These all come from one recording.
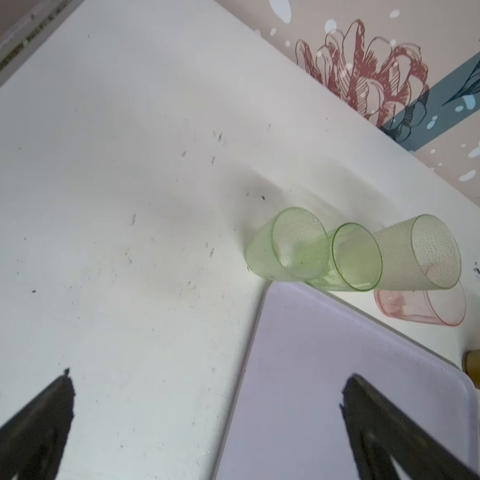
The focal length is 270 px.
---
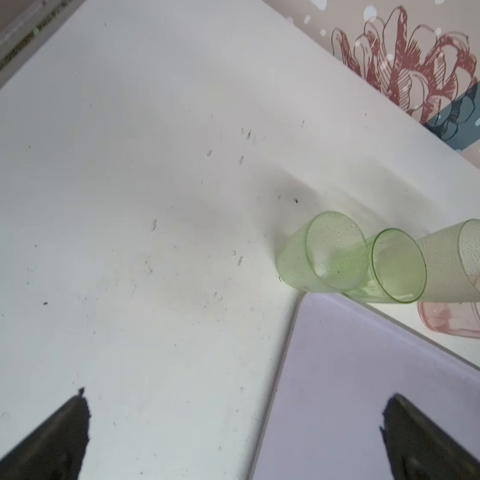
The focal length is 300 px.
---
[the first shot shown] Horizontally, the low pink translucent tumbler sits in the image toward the right.
